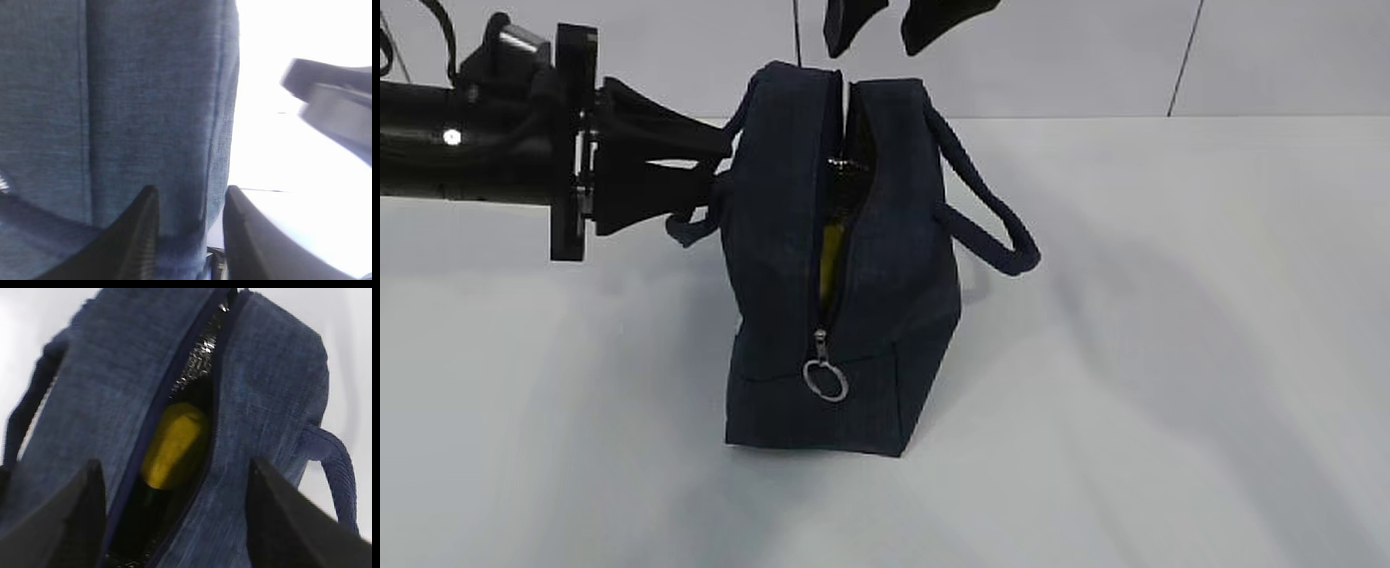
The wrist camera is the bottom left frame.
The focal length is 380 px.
Query: i need the depth for the surface at 256,495
Result: 109 mm
Query: If you measured from the camera, would the surface at 12,304 or the surface at 367,435 be closer?
Result: the surface at 367,435
Query: Depth reading at the surface at 289,293?
Result: 362 mm
Query: Give me the direct distance from the surface at 18,556 to the surface at 256,495.
Result: 63 mm
Query: Tell me the distance from the viewpoint to the surface at 317,298.
Result: 358 mm
Query: Checking: how far is the surface at 269,291 from my camera right now?
Result: 366 mm
